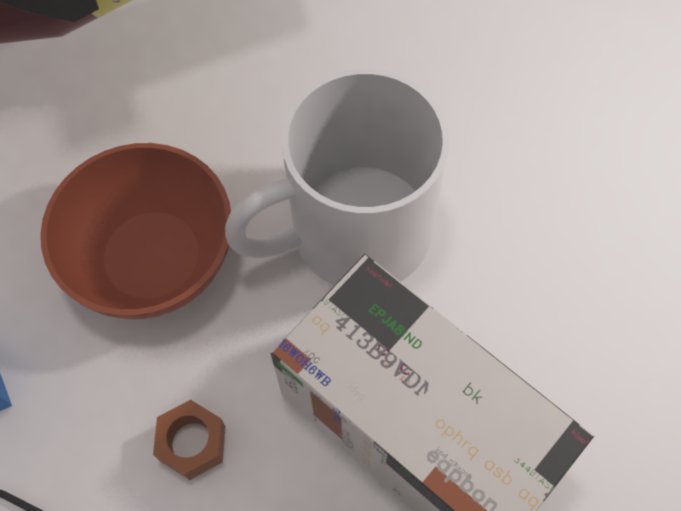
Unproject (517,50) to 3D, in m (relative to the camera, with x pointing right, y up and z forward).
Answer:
(0.109, 0.126, 0.554)

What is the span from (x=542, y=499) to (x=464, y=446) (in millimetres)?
38

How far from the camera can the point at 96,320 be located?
0.49 metres

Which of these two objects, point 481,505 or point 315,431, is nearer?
point 481,505

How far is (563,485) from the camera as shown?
44.8cm

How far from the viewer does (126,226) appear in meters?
0.50

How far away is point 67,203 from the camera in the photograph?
0.48 metres

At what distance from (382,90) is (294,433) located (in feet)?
0.58

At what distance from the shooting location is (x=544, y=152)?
525 mm

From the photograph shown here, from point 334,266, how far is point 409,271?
45mm

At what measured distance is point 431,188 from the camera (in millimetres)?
413

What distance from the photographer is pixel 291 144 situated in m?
0.44

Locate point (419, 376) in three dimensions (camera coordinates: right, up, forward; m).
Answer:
(0.035, -0.053, 0.396)

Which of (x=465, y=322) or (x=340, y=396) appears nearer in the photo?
(x=340, y=396)

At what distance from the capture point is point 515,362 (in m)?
0.47

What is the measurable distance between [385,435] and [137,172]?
21.1cm

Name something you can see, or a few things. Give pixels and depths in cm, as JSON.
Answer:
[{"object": "bowl", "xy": [136, 231], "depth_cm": 50.3}]
